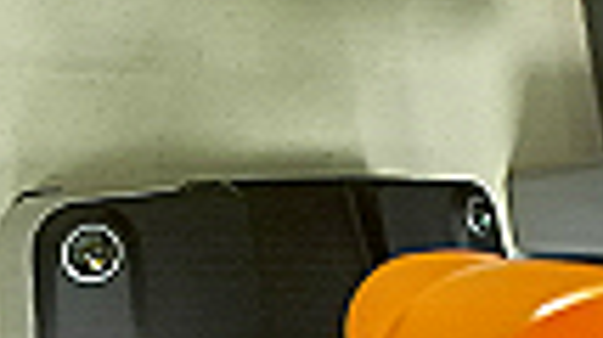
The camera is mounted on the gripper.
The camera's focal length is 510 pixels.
> distance the spot at 464,245 and the spot at 183,284
(Unit: m) Number only.
0.415
> Where along the depth axis is the spot at 183,284, counting from the camera? (Unit: m) Number only.
0.511
> Which of these is closer to the viewer: the spot at 295,8 or the spot at 526,188?
spot at 295,8
> In terms of depth, which comes first from the camera: the spot at 481,47 or the spot at 357,25?
spot at 357,25
> What's the depth of the spot at 464,245 in this frame? (Unit: m) Number only.
0.733
> Determine whether the spot at 363,14 is located at a distance greater than 3 meters from the camera. Return a boolean.
false
